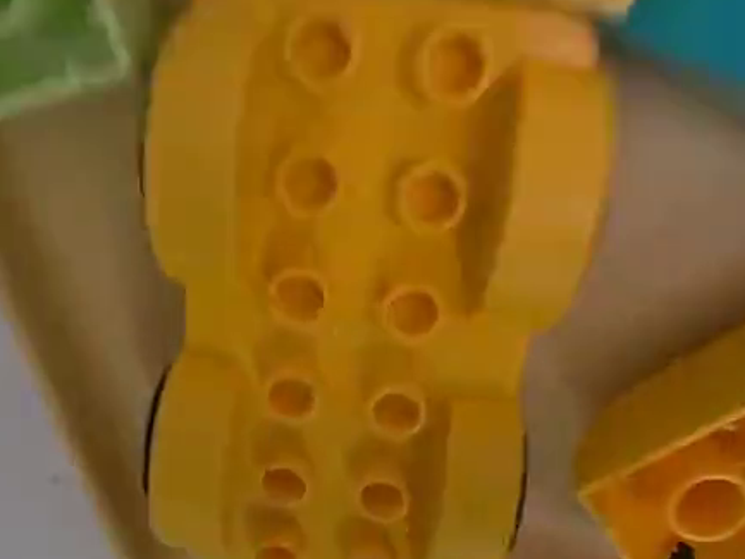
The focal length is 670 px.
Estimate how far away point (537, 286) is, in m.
0.09
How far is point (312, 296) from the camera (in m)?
0.10
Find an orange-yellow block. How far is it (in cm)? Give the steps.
Position in the image: (379, 157)
Edge pixels: (159, 257), (562, 310)
Size in the image = sqrt((562 - 159)^2 + (310 - 257)^2) = 406 px
Physical size ≈ 5.6 cm
Distance = focal length * physical size / size in the image = 670 * 5.6 / 406 = 9.2 cm
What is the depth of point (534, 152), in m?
0.08
